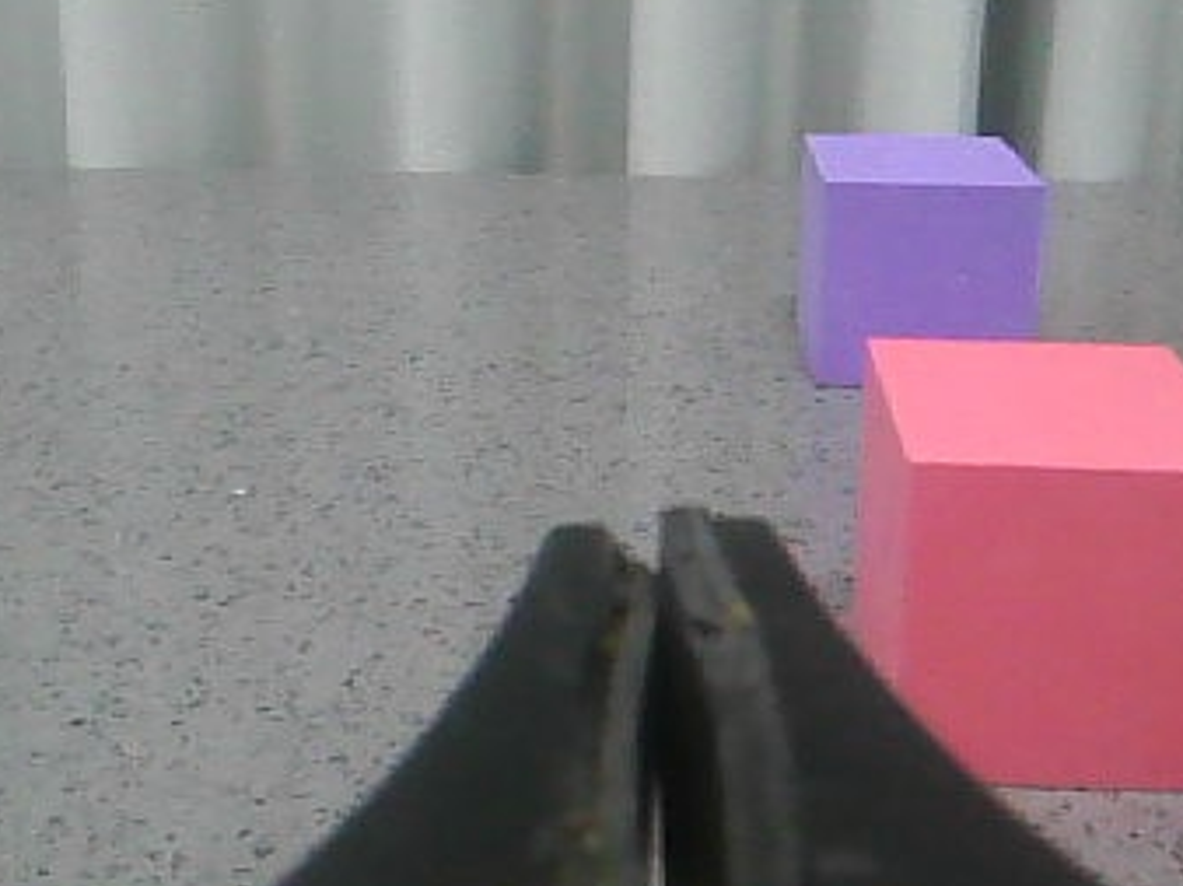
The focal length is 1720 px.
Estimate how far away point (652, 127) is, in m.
0.700
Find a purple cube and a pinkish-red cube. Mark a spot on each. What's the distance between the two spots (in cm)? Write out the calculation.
Purple cube: pixel (922, 225), depth ≈ 47.0 cm
Pinkish-red cube: pixel (1062, 499), depth ≈ 28.9 cm
Gap across the image ≈ 4.9 cm
Depth gap = 47.0 − 28.9 = 18.1 cm
Total distance = √(gap across the image² + depth gap²) = √(4.9² + 18.1²) = 18.8 cm
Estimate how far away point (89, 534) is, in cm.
39.0
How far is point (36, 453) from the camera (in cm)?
43.1
